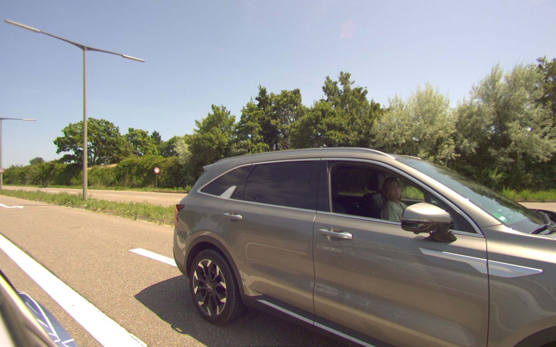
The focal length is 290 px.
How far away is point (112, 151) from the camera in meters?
59.5

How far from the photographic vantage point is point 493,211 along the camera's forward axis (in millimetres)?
2770

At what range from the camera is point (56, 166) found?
220 ft

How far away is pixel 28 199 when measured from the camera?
2233 cm

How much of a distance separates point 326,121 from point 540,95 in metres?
14.3

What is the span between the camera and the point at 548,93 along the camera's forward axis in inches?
800

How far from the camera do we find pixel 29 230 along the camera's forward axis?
28.2ft

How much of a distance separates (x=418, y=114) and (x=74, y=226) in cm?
2155

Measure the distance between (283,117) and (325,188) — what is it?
32.6 metres

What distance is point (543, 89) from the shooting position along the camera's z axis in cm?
1935

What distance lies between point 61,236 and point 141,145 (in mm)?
78739

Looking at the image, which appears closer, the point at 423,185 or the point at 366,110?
the point at 423,185

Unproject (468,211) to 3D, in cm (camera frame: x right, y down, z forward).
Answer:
(191, 37, 283)

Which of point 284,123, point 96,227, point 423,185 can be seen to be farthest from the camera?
point 284,123

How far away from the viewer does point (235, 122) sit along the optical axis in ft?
102

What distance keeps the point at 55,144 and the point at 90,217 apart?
56004 millimetres

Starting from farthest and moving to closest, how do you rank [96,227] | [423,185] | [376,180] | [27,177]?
[27,177] > [96,227] > [376,180] > [423,185]

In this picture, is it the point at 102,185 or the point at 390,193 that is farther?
the point at 102,185

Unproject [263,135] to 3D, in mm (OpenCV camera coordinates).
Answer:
(-1061, -3714, 29917)

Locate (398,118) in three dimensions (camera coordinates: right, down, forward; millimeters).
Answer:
(9086, -3807, 21052)

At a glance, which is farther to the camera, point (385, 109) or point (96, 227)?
point (385, 109)

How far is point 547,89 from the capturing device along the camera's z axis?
1986cm

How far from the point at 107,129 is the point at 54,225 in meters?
55.5
